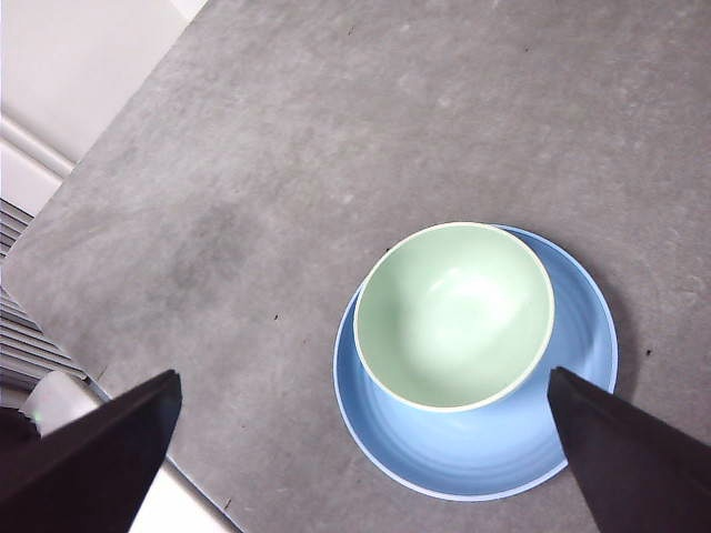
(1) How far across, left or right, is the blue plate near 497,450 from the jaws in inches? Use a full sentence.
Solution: The arm's lateral step to align the jaws with the blue plate near 497,450 is 3.4 inches right.
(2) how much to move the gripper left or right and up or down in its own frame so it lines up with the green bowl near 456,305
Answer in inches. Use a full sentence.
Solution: To center the green bowl near 456,305 on the tool axis, the gripper moves 2.8 inches right and 4.0 inches down.
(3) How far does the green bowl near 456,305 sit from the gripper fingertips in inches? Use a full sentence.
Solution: The green bowl near 456,305 is located 11.1 inches from the end effector's fingertips.
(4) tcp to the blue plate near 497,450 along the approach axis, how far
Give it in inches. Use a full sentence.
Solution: The forward distance from the fingertips along the tool axis to the blue plate near 497,450 is 6.4 inches.
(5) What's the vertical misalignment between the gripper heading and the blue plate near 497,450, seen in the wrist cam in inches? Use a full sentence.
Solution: In the gripper frame, the vertical correction needed to align with the blue plate near 497,450 is 6.4 inches down.
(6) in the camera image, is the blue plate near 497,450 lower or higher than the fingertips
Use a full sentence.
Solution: In the camera image, the blue plate near 497,450 appears lower than the fingertips.
